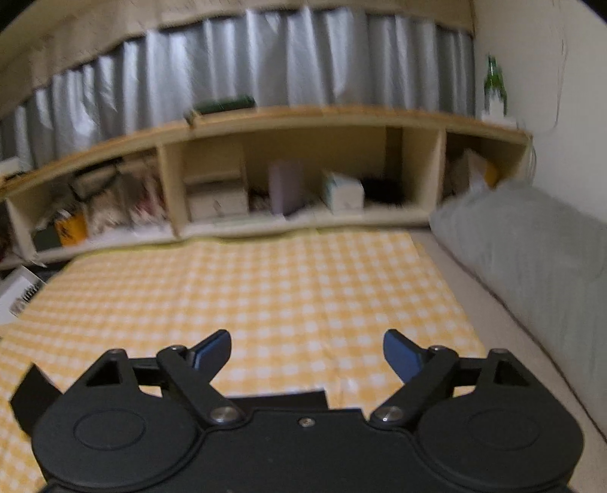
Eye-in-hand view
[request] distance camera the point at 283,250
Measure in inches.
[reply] About 24.8 in
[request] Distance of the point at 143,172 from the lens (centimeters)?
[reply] About 68.6 cm
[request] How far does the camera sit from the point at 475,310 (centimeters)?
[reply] About 45.4 cm
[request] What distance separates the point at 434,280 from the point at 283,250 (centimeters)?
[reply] About 33.3 cm
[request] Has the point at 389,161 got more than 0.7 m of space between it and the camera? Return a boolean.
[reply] True
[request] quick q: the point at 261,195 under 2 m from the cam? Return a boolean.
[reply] True
